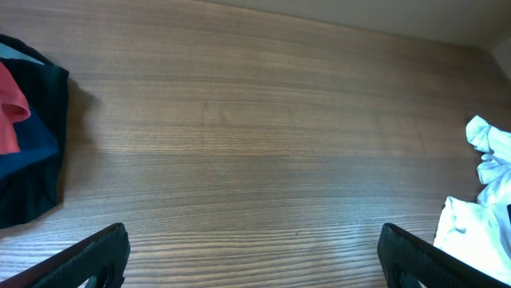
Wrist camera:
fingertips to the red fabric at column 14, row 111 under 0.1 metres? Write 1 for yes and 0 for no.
0
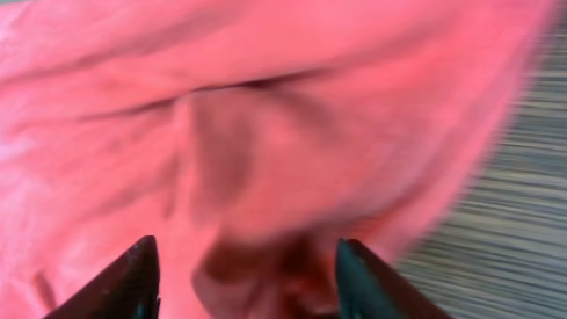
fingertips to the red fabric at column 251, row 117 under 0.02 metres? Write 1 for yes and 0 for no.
0
